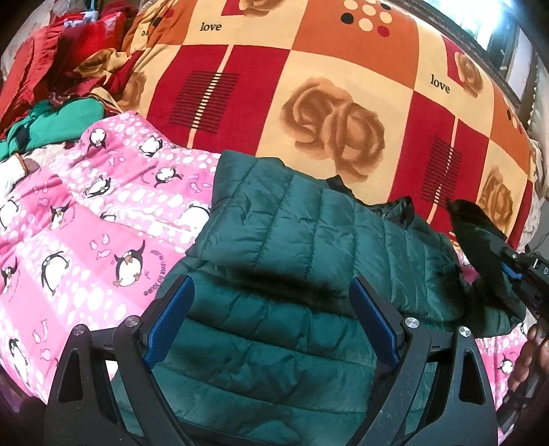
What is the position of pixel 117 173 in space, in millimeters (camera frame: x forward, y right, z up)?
(269, -249, 84)

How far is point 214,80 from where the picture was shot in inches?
13.52

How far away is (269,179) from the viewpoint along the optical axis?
0.815 feet

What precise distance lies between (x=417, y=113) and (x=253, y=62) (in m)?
0.341

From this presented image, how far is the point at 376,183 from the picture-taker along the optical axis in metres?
0.351

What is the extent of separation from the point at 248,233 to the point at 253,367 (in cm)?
11.4

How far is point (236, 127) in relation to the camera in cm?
35.5

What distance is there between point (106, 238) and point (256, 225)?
185mm

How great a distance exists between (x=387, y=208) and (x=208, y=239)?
0.309 meters

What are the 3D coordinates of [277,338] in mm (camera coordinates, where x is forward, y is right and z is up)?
(151, 4, -90)

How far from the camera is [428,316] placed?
0.195 meters

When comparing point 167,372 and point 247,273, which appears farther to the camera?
point 247,273

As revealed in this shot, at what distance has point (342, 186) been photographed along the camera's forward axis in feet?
1.078

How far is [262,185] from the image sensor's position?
0.773ft

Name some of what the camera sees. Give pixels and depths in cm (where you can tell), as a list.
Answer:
- green puffer jacket (275, 343): 14.8 cm
- pink penguin blanket (68, 257)

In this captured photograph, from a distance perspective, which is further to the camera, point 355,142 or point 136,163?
point 355,142

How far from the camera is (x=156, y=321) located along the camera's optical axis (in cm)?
7.0

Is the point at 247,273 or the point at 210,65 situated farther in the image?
the point at 210,65
